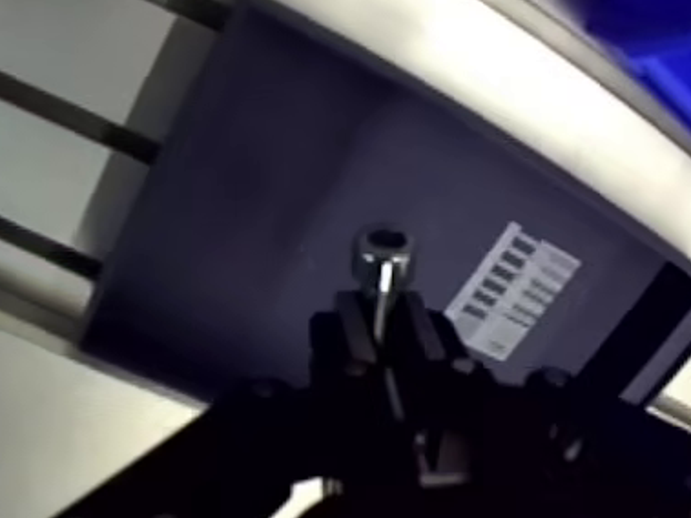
**Question:** the depth at the dark tray seen at column 250, row 157 in cm?
**Answer:** 21.8 centimetres.

**Question:** How far does the point at column 434, row 6 lie from the point of view of this shot in cm?
**Answer:** 20.8 centimetres.

**Question:** Give the depth of the point at column 562, row 236 relative to the camera. Give it in cm.
**Answer:** 24.7 centimetres.

**Question:** Determine the distance from the point at column 407, row 55 to the dark tray seen at column 250, row 157. Give it in cm.
**Answer:** 6.0 centimetres.

**Question:** Under 14 centimetres from the camera, the point at column 363, row 221?
**Answer:** Nope.

**Question:** For this image, determine the depth of the point at column 407, row 55. Give it in cm.
**Answer:** 21.5 centimetres.

**Question:** Estimate how far from the lens the point at column 553, row 51 is. Give it in cm.
**Answer:** 22.0 centimetres.

